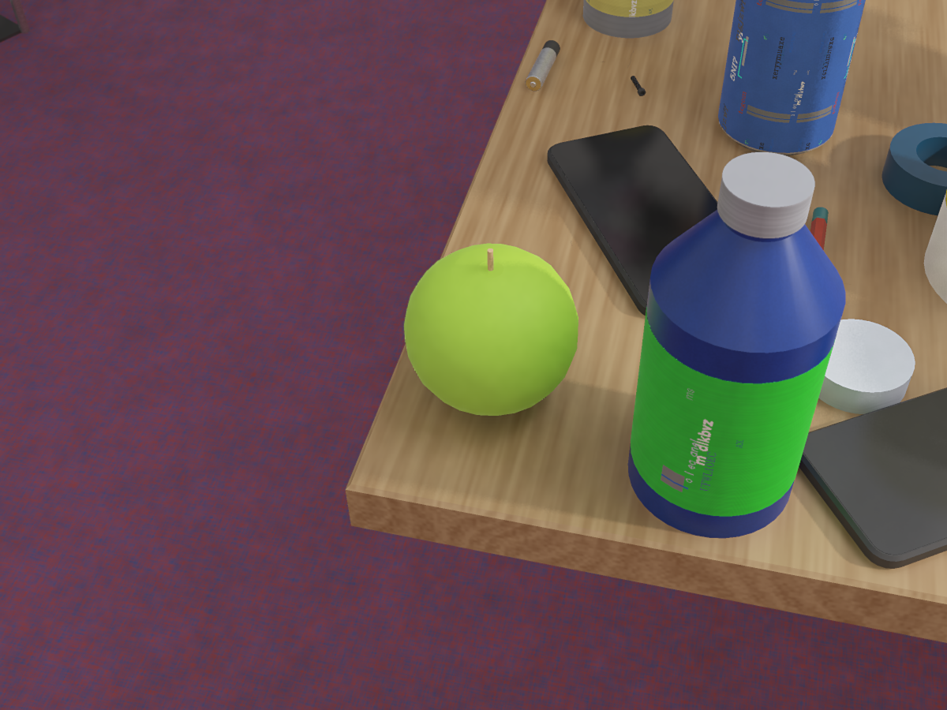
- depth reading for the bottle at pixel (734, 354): 0.388 m.
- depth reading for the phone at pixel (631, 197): 0.607 m.
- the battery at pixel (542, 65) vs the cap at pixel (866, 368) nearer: The cap.
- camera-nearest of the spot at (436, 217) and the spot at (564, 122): The spot at (564, 122).
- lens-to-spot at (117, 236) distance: 1.673 m.
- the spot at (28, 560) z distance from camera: 1.275 m.
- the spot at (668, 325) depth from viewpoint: 0.400 m.
